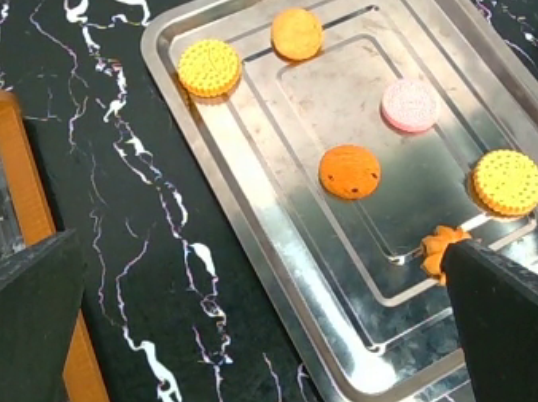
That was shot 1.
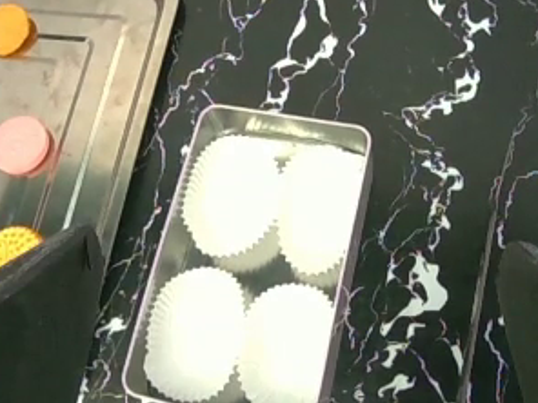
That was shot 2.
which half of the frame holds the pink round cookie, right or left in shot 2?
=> left
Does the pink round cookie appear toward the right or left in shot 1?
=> right
